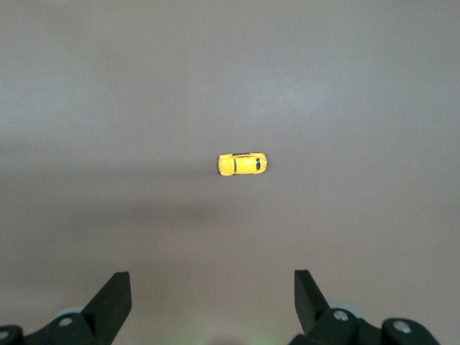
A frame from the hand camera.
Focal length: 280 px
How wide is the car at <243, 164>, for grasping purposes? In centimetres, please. It's about 4.3 cm across.
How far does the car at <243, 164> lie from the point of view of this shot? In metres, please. The depth is 0.586 m.
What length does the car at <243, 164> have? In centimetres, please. I'd put the car at <243, 164> at 10.4 cm.
